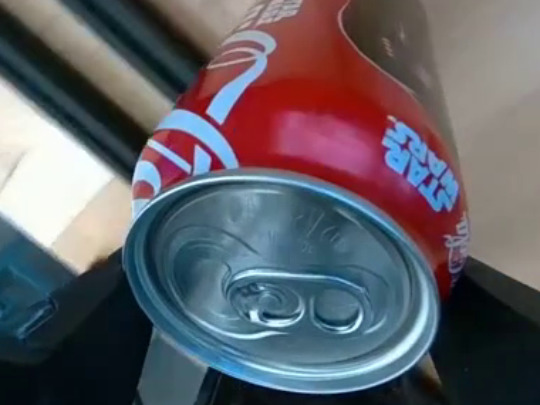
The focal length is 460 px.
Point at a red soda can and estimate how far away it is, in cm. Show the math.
Pixel: (296, 245)
Edge pixels: (170, 113), (467, 235)
Span in pixels = sqrt((467 - 170)**2 + (235 - 113)**2) = 321 px
True span ~ 5.4 cm
Distance from the camera = focal length * true span / span in pixels = 460 * 5.4 / 321 = 7.7 cm
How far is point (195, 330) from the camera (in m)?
0.090
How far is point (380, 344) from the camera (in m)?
0.081
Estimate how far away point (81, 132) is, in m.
0.222
